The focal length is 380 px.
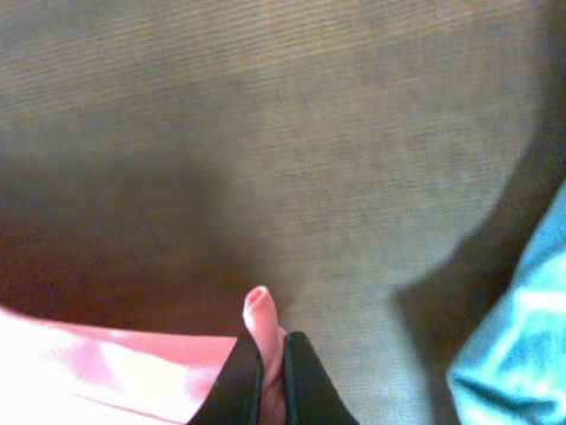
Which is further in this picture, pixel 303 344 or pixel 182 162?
pixel 182 162

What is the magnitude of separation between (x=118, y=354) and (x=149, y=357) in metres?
0.014

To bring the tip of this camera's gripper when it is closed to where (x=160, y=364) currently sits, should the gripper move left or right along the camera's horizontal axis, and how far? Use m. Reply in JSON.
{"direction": "left", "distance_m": 0.043}

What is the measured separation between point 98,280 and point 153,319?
30 mm

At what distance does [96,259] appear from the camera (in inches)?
6.55

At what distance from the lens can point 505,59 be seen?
0.484 ft

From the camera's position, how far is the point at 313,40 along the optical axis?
154mm

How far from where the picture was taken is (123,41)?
0.161 m

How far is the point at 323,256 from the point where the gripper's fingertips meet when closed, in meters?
0.067

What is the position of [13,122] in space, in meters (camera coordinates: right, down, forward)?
(-0.122, -0.041, 0.168)

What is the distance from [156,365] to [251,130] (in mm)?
100

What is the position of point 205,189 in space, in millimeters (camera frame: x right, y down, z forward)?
(-33, -10, 160)

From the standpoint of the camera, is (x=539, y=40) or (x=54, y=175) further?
(x=54, y=175)

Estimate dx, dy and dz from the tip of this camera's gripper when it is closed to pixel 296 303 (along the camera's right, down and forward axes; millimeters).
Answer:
(9, 3, 64)

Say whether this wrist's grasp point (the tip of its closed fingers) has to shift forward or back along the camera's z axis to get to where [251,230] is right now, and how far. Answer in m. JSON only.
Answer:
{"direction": "forward", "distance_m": 0.064}

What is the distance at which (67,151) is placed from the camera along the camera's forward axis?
166 millimetres

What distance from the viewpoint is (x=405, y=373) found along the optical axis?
0.156m

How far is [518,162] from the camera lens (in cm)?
14.9

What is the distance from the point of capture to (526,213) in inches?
5.86

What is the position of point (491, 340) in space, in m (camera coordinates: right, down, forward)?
(0.070, 0.043, 0.129)

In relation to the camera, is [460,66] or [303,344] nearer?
[303,344]

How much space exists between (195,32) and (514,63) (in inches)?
5.00

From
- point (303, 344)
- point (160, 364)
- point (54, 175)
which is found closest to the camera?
point (303, 344)

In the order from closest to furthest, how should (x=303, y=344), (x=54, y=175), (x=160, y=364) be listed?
1. (x=303, y=344)
2. (x=160, y=364)
3. (x=54, y=175)

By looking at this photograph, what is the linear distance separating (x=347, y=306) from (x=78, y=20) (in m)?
0.168

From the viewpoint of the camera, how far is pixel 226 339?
0.147m

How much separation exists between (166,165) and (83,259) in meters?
0.057
